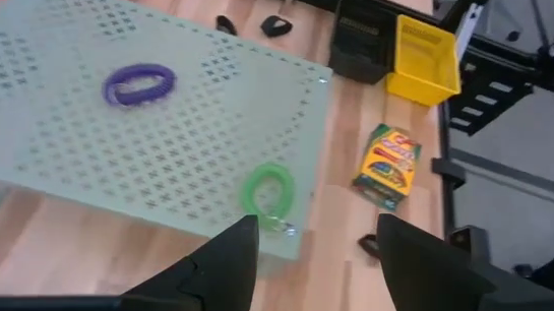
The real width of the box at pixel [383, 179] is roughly 7.5 cm.
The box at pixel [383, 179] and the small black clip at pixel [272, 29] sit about 31.5 cm from each other.
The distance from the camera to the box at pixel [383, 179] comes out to 44.9 cm.
